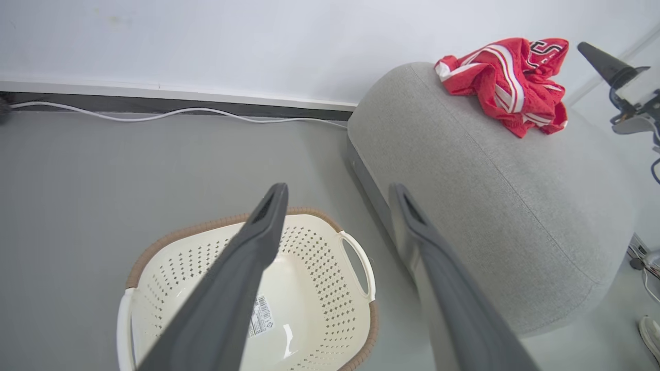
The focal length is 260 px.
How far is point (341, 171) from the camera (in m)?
0.630
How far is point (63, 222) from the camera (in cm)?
32.6
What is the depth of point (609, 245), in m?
0.339
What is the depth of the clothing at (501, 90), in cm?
38.8
